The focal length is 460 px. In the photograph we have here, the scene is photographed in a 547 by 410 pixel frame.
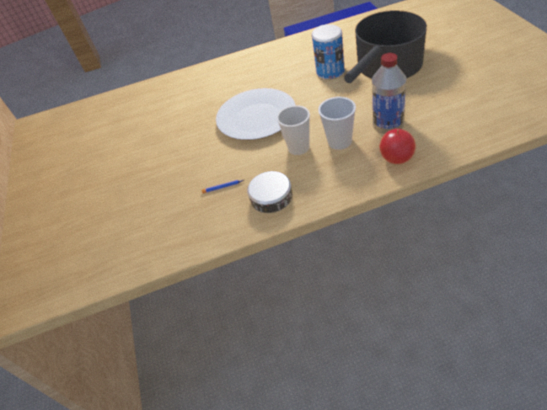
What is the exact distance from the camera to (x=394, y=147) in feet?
2.832

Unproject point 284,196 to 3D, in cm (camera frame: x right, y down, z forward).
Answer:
(2.1, -1.6, 86.1)

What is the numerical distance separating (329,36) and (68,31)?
2053mm

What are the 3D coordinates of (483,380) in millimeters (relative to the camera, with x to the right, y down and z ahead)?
(590, 493, 1244)

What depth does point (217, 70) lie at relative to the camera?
4.122 feet

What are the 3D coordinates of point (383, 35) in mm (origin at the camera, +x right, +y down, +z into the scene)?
(288, -442, 1177)

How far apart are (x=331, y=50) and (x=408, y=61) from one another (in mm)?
182

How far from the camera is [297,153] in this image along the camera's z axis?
0.974m

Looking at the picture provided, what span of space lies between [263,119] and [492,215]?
3.276 feet

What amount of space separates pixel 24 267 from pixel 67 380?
0.916 ft

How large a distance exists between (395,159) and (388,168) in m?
0.034

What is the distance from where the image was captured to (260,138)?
1.035 m

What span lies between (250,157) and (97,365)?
67.0 cm

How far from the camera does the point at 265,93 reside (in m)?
1.124

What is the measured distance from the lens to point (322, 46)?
1073 mm

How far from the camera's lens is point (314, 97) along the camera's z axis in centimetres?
110.3

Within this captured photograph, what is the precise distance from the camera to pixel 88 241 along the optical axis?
3.013 ft

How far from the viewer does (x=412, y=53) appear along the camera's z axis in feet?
3.428
